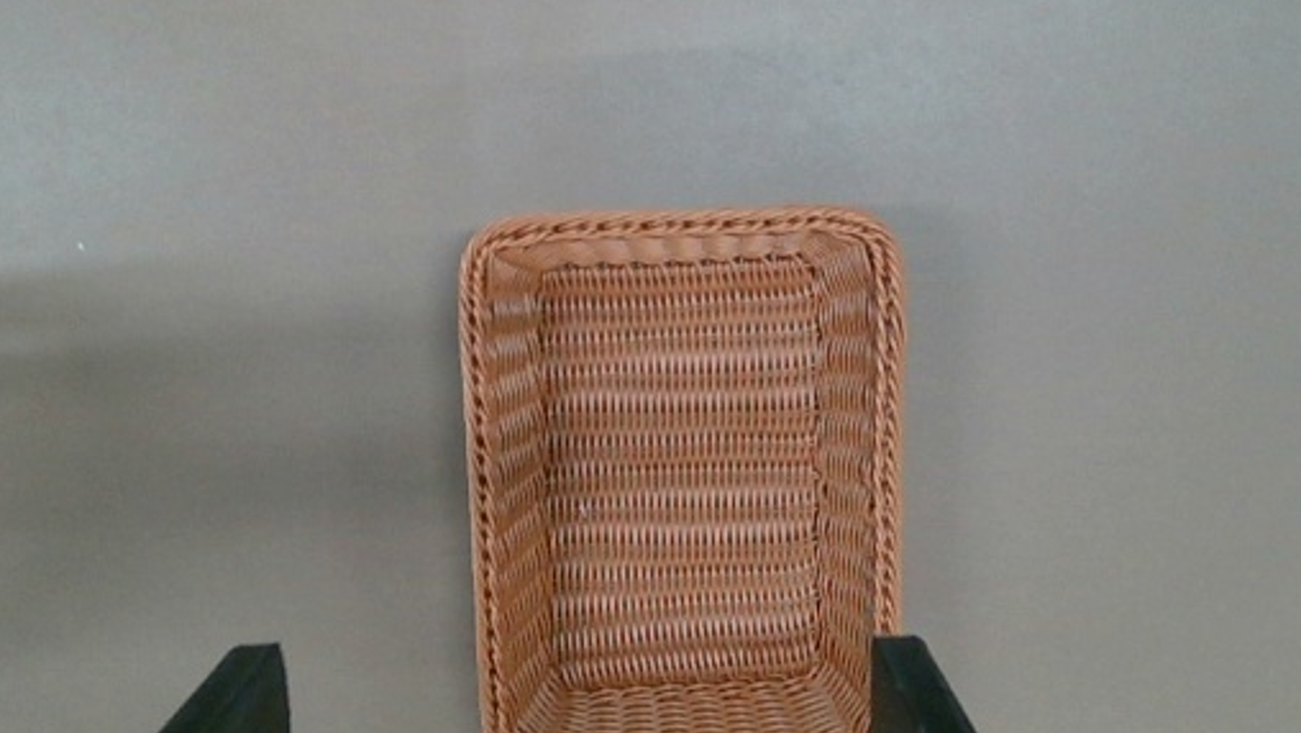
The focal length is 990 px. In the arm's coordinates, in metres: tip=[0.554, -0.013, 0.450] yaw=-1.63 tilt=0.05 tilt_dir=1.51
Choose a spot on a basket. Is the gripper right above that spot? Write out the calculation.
Basket: pixel (682, 380)
Where the gripper would land: (658, 312)
Offset right in the image ≈ 0.015 m
Offset up in the image ≈ -0.042 m
Image right, in the arm's axes = (cos(yaw), sin(yaw)) = (cos(-1.63), sin(-1.63)) = (-0.059, -0.998)
Image up, in the arm's axes = (-sin(yaw), cos(yaw)) = (0.998, -0.059)
Move = offset right · image right + offset up · image up = 0.015 · (-0.059, -0.998) + (-0.042) · (0.998, -0.059) = (-0.043, -0.012) m
Goal = tip + move = (0.554, -0.013) + (-0.043, -0.012) = (0.511, -0.025) m
Length of the move = √((-0.043)² + (-0.012)²) = 0.045 m
Lined up (within 0.02 m)? 0.045 ≥ 0.02, so no
